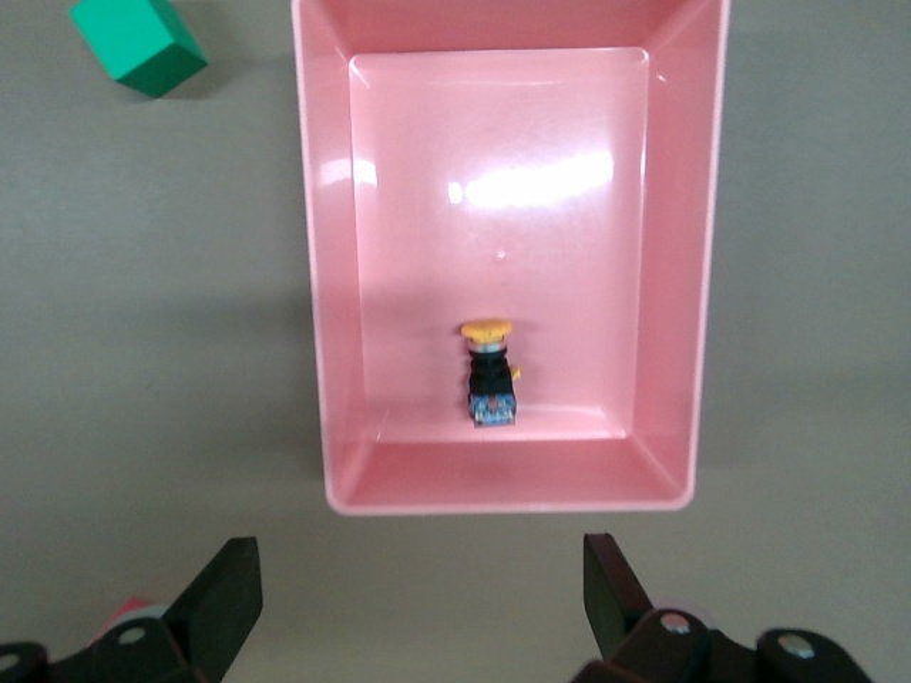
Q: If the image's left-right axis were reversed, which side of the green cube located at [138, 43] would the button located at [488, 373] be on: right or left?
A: left
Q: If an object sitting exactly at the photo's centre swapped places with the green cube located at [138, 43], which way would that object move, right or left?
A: left
